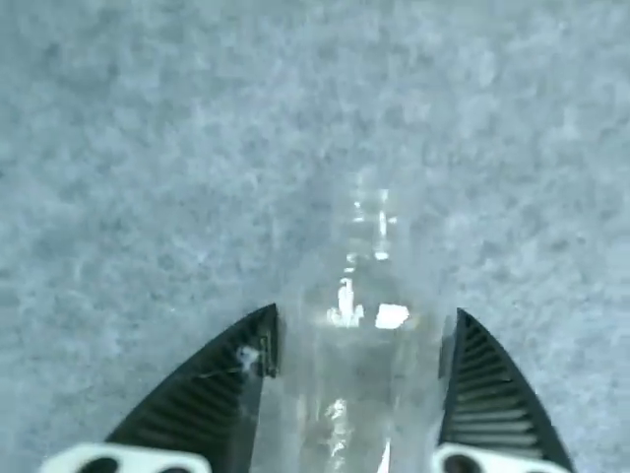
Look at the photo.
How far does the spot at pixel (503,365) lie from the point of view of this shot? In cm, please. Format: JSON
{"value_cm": 9.6}

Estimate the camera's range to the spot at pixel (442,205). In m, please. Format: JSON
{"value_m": 0.114}

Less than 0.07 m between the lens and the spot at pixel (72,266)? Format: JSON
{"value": false}

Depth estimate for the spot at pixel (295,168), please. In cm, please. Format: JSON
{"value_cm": 11.1}

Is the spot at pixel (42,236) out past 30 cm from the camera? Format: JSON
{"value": false}

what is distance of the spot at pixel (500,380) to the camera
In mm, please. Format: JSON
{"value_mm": 92}

